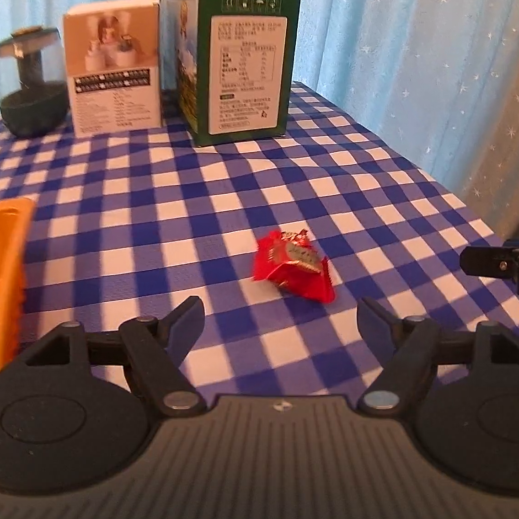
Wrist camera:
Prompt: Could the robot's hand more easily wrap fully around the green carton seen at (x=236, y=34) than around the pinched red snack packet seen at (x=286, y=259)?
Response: no

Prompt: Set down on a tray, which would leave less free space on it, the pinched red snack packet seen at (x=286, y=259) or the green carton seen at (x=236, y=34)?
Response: the green carton

